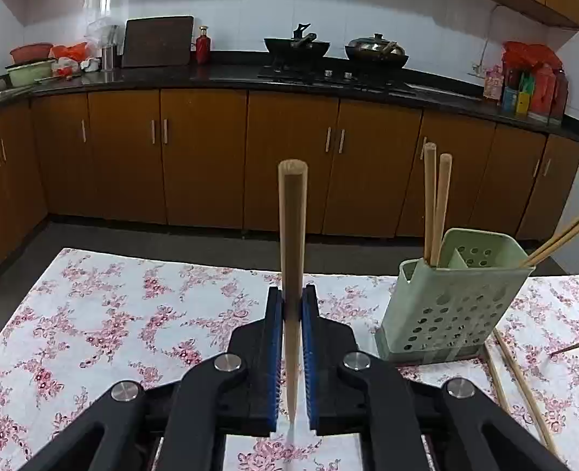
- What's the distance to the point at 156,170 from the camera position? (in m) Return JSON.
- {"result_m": 1.43}
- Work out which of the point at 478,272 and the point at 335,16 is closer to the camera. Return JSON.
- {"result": "point at 478,272"}
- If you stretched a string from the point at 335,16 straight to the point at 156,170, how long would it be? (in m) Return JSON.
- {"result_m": 1.26}
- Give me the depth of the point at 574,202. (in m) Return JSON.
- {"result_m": 1.48}
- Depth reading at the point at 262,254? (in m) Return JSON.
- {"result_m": 1.55}
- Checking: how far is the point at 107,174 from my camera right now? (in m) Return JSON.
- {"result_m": 1.43}
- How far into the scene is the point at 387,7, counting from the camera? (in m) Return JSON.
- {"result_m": 1.51}
